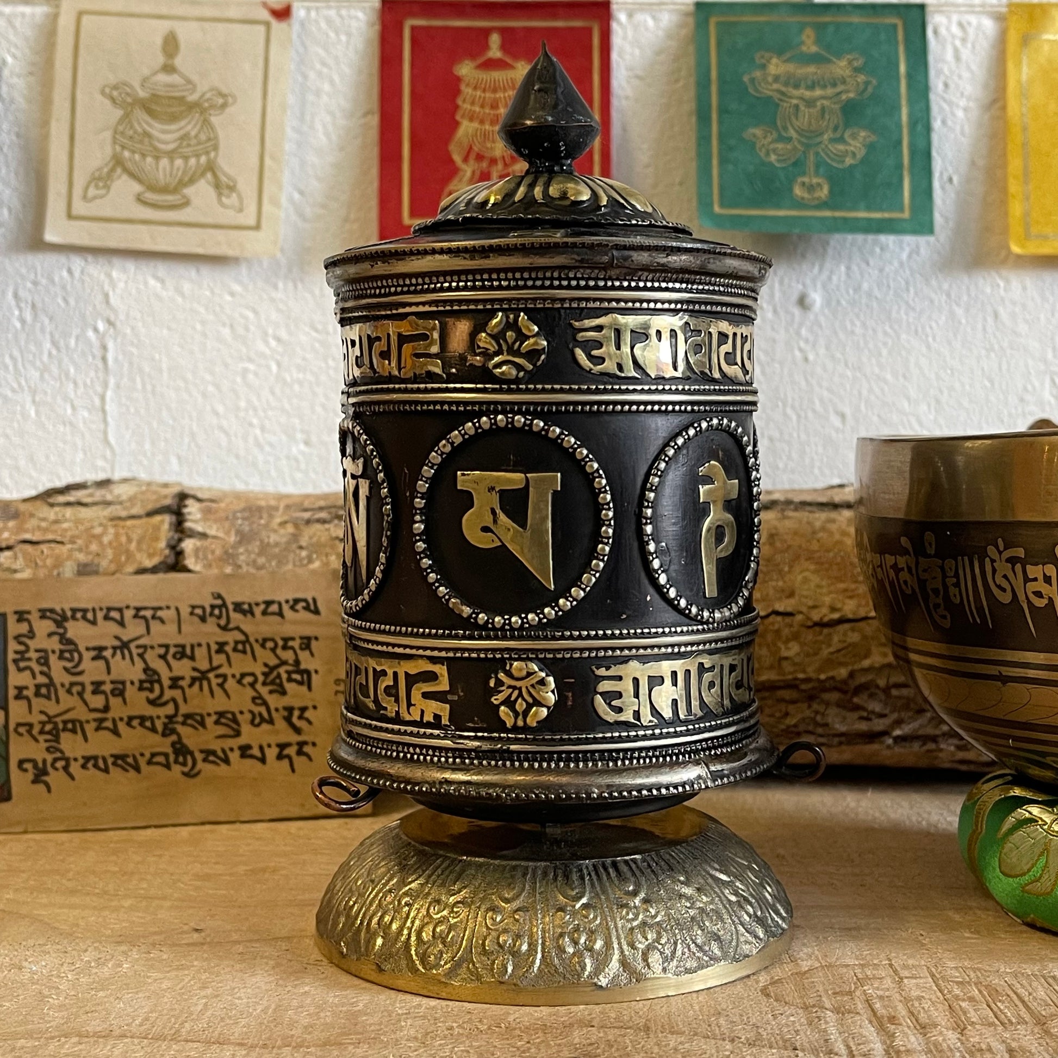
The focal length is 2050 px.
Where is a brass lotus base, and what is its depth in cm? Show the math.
Pixel: (554, 910)
Edge pixels: (319, 910), (789, 907)
Size in pixels = √((789 - 319)² + (910 - 907)²) = 470 px
True size ≈ 9.8 cm
Distance from the camera = focal length × true size / size in pixels = 2050 × 9.8 / 470 = 42.7 cm
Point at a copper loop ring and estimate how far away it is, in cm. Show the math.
Pixel: (346, 789)
Edge pixels: (312, 788), (374, 798)
Size in pixels = √((374 - 312)² + (798 - 788)²) = 63 px
True size ≈ 1.4 cm
Distance from the camera = focal length × true size / size in pixels = 2050 × 1.4 / 63 = 45.6 cm
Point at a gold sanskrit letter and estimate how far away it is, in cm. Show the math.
Pixel: (715, 522)
Edge pixels: (711, 598), (717, 462)
Size in pixels = √((717 - 711)² + (598 - 462)²) = 136 px
True size ≈ 2.9 cm
Distance from the camera = focal length × true size / size in pixels = 2050 × 2.9 / 136 = 43.7 cm
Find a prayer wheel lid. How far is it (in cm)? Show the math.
Pixel: (550, 168)
Edge pixels: (447, 198), (690, 230)
Size in pixels = √((690 - 447)² + (230 - 198)²) = 245 px
True size ≈ 5.2 cm
Distance from the camera = focal length × true size / size in pixels = 2050 × 5.2 / 245 = 43.5 cm
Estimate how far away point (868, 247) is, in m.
0.601
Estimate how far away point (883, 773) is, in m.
0.584
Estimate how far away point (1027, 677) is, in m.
0.439
